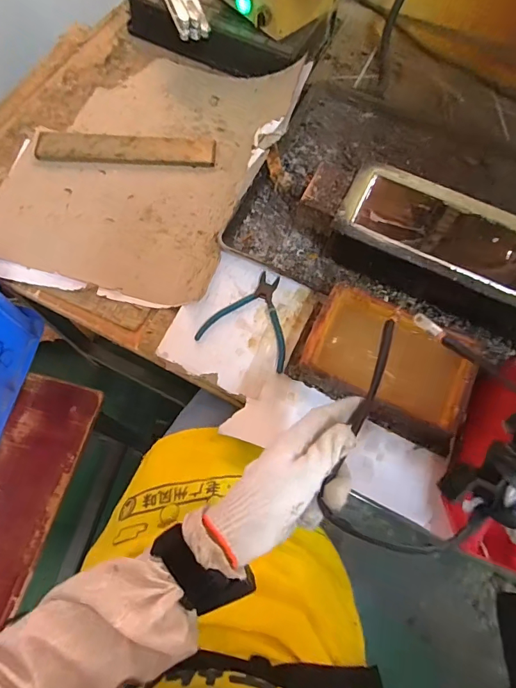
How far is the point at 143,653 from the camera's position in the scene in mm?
305

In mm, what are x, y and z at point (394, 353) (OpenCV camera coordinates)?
(181, 13, 545)

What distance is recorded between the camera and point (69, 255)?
0.66 meters

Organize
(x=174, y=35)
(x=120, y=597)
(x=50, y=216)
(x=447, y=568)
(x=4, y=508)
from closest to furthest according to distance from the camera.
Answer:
(x=120, y=597), (x=4, y=508), (x=50, y=216), (x=174, y=35), (x=447, y=568)

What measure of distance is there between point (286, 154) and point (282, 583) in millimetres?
639

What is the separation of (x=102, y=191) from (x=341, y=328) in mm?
466

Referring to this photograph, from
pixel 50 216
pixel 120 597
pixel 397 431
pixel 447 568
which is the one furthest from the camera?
pixel 447 568

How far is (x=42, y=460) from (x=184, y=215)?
44.6 cm

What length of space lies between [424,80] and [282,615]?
94.0 cm

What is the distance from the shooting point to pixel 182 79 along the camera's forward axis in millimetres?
795

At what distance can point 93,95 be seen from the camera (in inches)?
30.30

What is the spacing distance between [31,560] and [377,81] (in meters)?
1.00

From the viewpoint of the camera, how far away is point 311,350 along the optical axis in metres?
0.51

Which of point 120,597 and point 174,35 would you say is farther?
point 174,35

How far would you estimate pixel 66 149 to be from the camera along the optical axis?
70.8 cm

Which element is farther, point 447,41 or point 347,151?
point 447,41

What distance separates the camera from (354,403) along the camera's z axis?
371 millimetres

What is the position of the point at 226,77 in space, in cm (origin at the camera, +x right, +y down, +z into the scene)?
(-5.9, -50.5, 78.4)

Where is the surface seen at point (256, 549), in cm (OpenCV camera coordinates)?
(-0.1, 15.8, 31.5)

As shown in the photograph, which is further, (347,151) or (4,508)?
(347,151)

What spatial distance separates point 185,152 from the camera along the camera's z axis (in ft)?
2.32

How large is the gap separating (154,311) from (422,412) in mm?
401

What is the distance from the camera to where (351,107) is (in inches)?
29.70
